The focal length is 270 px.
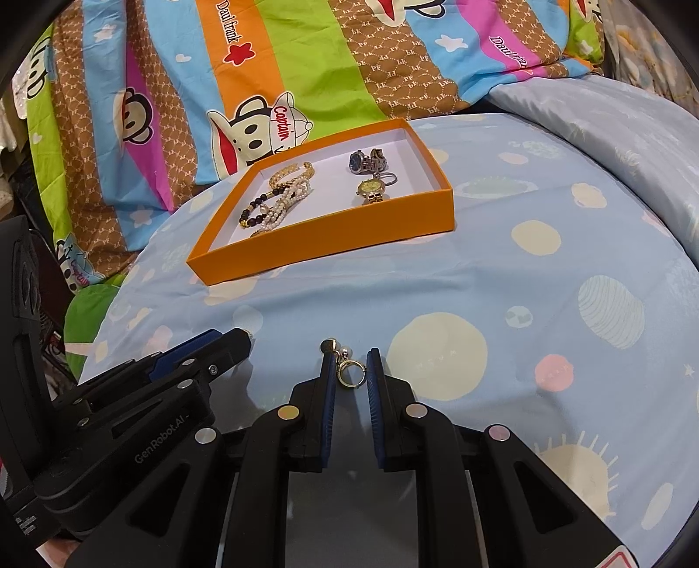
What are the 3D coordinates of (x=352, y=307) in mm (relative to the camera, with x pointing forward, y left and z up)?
(154, -1, -8)

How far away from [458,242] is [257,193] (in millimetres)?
263

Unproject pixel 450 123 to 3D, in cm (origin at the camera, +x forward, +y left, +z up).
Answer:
(31.0, -14.0, 24.1)

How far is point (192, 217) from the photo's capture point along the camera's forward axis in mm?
362

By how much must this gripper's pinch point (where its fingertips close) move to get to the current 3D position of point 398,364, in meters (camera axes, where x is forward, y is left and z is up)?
(-0.006, -0.021, 0.003)

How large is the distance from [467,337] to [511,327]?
0.93 inches

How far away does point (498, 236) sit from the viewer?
154 mm

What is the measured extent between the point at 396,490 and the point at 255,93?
616mm

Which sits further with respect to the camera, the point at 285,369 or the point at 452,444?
the point at 285,369

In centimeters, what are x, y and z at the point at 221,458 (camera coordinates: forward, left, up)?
(6.2, 3.8, -4.8)

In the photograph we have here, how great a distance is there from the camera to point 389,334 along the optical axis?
136 millimetres

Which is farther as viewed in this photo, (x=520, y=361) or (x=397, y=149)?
(x=397, y=149)

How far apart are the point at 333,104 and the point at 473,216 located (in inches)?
15.67

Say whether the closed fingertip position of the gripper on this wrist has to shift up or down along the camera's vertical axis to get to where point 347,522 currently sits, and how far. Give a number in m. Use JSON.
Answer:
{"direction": "down", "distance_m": 0.058}

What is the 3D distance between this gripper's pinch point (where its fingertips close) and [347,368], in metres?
0.003

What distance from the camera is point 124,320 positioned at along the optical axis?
249 mm

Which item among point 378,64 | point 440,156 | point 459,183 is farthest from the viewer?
point 378,64

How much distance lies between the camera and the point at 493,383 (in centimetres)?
10.2

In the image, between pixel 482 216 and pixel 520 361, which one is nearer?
pixel 520 361

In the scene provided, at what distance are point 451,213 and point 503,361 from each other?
0.10 m

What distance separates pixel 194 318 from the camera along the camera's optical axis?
0.20m

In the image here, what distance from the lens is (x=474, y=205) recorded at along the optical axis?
18.1cm

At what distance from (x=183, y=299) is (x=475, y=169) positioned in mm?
300

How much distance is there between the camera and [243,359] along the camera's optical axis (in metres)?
0.15

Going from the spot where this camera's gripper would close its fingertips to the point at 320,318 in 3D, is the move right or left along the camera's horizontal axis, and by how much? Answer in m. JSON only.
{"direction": "left", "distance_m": 0.019}

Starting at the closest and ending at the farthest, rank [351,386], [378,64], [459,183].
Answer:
[351,386] < [459,183] < [378,64]

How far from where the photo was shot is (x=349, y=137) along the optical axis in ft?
1.00
